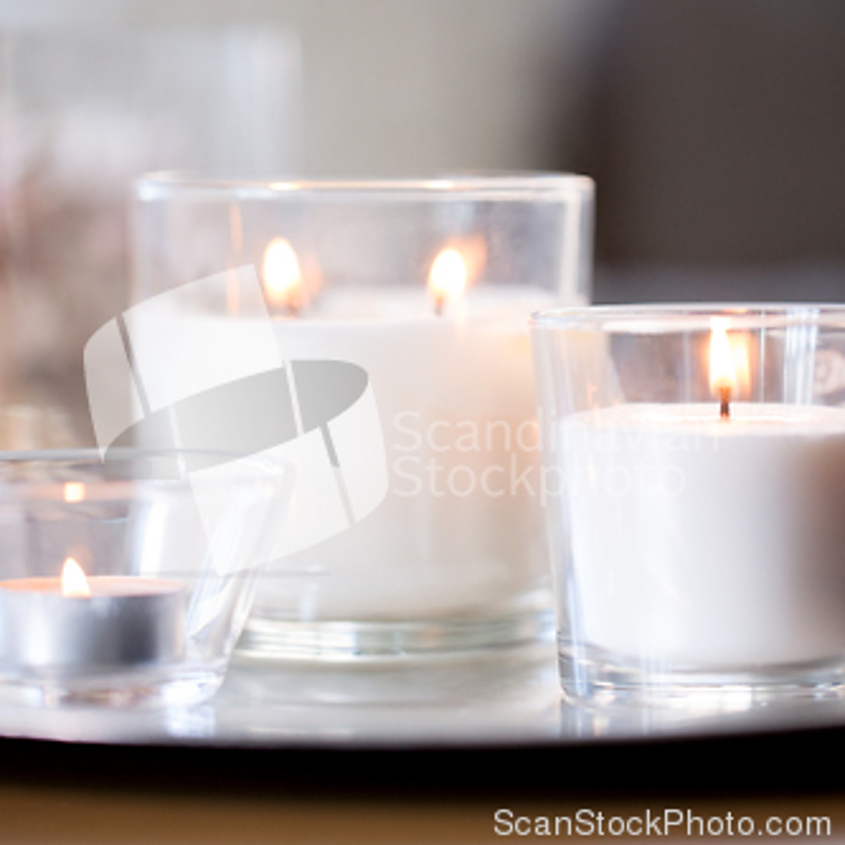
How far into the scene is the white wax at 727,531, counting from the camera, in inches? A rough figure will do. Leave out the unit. 19
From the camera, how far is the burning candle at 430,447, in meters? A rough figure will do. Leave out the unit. 0.53
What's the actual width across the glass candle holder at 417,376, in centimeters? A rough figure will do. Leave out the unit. 11
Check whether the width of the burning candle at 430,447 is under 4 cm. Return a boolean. false
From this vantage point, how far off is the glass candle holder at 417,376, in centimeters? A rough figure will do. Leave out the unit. 52
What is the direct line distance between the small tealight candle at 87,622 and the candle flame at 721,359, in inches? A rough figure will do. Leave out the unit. 5
